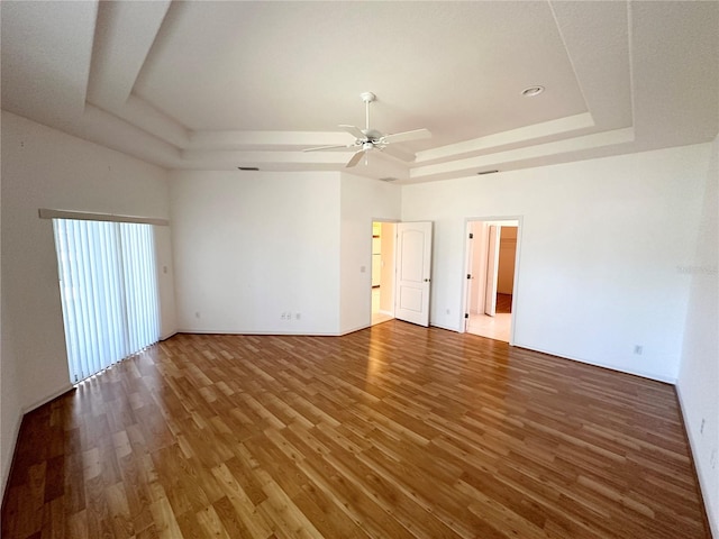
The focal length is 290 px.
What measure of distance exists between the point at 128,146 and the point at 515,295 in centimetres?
590

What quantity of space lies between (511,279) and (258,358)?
8.70m

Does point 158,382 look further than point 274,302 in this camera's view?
No

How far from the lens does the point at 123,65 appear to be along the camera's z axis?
86.0 inches

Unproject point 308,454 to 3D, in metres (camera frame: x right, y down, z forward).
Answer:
(-0.41, 1.48, 2.30)

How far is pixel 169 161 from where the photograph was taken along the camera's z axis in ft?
14.0

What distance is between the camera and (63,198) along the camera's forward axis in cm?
308

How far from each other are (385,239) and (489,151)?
313cm

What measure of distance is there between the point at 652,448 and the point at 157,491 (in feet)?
12.7

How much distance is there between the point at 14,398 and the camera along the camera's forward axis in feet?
8.21

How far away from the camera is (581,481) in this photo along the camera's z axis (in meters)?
2.08

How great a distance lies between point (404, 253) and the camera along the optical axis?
19.9ft

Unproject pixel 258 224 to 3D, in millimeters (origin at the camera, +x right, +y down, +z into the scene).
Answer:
(-1722, -779, 4926)

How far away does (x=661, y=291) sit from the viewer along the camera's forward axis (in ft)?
11.5

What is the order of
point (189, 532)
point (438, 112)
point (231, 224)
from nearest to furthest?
point (189, 532) < point (438, 112) < point (231, 224)

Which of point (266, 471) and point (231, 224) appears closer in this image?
point (266, 471)

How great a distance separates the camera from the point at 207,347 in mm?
4500

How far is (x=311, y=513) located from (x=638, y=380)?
166 inches

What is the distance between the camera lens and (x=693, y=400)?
8.45ft

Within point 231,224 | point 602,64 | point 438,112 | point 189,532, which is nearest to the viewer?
point 189,532

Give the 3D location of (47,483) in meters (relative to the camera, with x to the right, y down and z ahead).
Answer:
(-2.16, 1.49, 2.00)

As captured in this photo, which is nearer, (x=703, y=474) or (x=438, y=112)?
(x=703, y=474)

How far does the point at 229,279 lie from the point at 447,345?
390 centimetres
